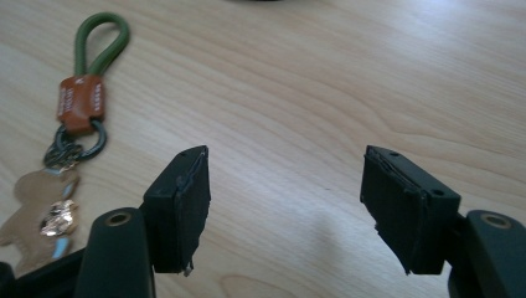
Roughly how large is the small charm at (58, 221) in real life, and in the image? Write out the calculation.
Physical size ≈ 1.9 cm
Edges: (58, 201), (58, 235)
Apparent size = 235 − 201 = 34 px
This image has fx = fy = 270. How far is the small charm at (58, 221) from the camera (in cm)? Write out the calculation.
Depth = focal length × physical size ÷ apparent size = 270 × 1.9 ÷ 34 = 15.1 cm
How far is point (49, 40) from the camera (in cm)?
20.7
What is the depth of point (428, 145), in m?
0.158
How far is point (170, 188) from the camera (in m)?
0.070
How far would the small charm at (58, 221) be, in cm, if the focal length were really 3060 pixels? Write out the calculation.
Depth = focal length × physical size ÷ apparent size = 3060 × 1.9 ÷ 34 = 171.0 cm
